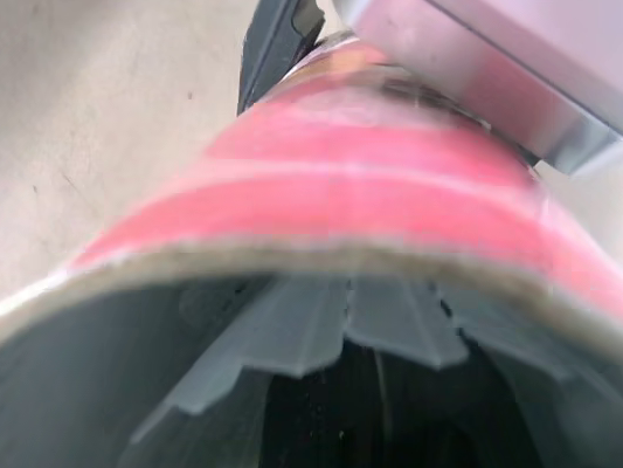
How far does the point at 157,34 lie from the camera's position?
0.163 meters

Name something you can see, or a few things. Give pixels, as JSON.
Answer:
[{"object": "shuttlecock", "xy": [329, 334]}]

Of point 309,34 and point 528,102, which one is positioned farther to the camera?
point 309,34

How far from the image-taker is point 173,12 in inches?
6.49

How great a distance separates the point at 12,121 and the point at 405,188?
0.155 meters

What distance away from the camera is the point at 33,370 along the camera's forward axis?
4.5 cm

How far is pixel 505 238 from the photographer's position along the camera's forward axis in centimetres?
3.8

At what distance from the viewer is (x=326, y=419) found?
62 millimetres

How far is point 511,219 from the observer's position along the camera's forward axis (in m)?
0.041

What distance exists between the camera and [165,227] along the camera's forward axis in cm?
4.0

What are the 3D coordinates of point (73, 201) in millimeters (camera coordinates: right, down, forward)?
(-79, -11, 154)

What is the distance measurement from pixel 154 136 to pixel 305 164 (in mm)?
131

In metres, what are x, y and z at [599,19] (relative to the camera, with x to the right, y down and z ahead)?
(0.024, -0.018, 0.037)

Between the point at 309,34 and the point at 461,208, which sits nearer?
the point at 461,208

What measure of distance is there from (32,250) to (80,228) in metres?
0.016

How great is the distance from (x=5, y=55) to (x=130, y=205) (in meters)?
0.061

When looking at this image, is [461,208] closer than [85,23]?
Yes

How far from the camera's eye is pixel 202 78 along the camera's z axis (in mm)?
167
